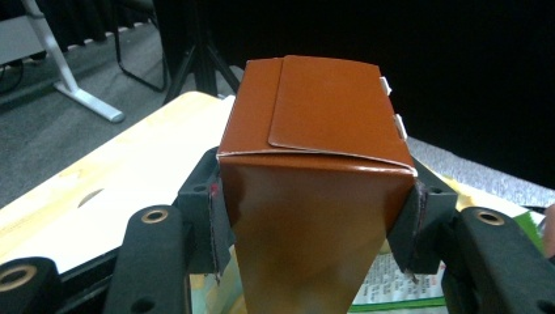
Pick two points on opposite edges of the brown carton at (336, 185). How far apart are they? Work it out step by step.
Real size ≈ 5.3 cm
Edges: (224, 185), (412, 185)
Apparent size = 412 - 224 = 188 px
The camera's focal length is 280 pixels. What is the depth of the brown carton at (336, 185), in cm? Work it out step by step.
Distance from the camera = focal length · real size / apparent size = 280 · 5.3 / 188 = 7.9 cm
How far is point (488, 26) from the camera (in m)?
0.848
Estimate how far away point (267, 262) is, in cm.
10.4
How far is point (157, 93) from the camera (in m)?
1.514
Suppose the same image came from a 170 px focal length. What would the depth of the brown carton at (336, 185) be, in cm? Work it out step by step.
Distance from the camera = focal length · real size / apparent size = 170 · 5.3 / 188 = 4.8 cm
